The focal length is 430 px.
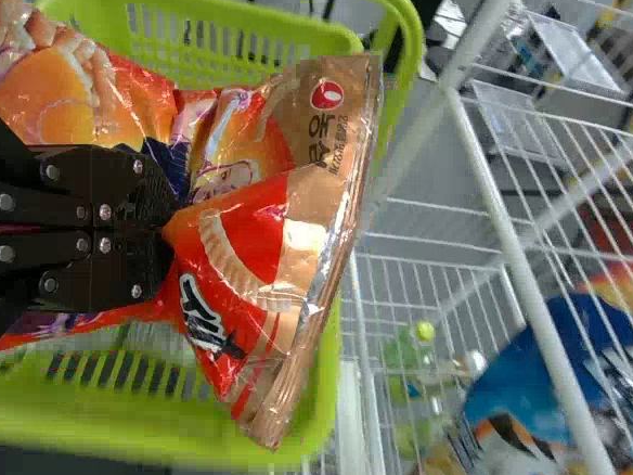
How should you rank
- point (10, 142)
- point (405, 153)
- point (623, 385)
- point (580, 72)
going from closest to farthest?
1. point (10, 142)
2. point (623, 385)
3. point (405, 153)
4. point (580, 72)

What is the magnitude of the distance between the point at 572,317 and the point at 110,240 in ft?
1.16

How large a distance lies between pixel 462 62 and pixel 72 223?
14.07 inches

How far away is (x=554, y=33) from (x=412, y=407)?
1.89 m

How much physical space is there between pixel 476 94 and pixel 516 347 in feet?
6.65

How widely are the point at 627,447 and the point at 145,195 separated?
1.237 ft

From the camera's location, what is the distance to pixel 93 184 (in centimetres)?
12.6

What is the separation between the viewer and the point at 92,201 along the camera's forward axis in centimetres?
12.5

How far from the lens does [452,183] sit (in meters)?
1.90

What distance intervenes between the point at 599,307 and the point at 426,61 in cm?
235.5

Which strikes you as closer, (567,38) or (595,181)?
(595,181)

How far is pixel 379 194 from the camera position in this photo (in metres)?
0.52

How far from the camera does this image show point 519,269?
0.27 meters

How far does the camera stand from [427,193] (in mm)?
1827

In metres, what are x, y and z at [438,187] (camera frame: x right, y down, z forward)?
(0.537, -0.223, 1.870)

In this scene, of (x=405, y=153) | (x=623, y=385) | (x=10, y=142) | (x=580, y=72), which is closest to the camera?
(x=10, y=142)

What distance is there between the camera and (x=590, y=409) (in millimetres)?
330

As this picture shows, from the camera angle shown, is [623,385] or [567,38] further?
[567,38]

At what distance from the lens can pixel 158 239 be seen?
0.526 feet

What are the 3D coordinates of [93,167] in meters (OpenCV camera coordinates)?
(-0.065, -0.021, 0.125)

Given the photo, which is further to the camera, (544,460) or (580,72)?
(580,72)

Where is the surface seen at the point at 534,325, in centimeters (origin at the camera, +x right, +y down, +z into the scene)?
(12.9, 5.2, 25.0)

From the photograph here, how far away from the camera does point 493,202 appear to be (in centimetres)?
30.5
